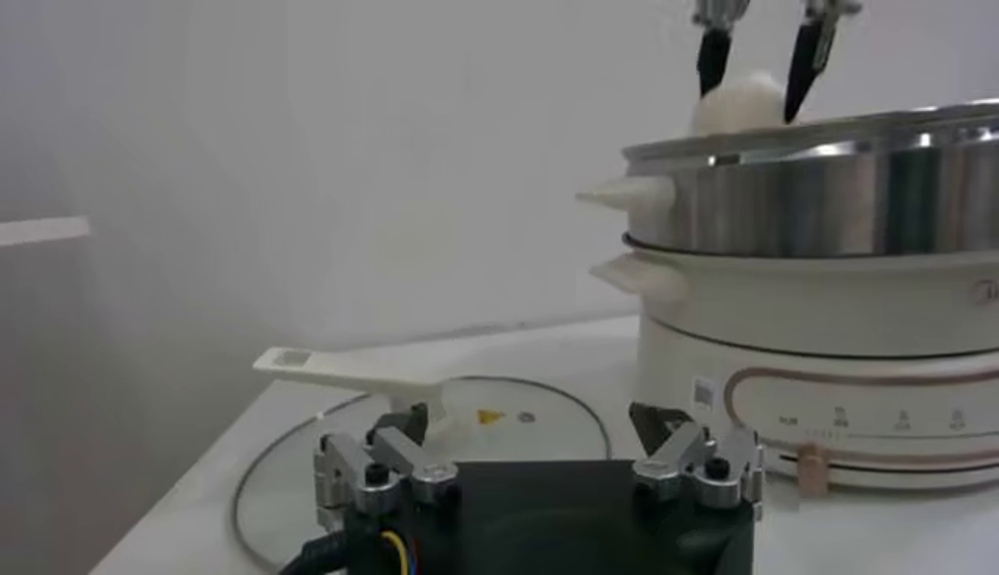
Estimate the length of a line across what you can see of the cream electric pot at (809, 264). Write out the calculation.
Actual span ≈ 20.0 cm
Edges: (790, 127), (790, 472)
Apparent span = 472 − 127 = 345 px
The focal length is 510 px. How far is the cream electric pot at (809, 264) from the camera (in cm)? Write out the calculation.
Depth = focal length × actual span / apparent span = 510 × 20.0 / 345 = 29.6 cm
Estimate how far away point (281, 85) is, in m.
0.642
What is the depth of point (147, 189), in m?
0.656
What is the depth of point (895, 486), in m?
0.290
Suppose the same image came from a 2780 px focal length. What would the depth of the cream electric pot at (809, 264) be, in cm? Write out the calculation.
Depth = focal length × actual span / apparent span = 2780 × 20.0 / 345 = 161.2 cm
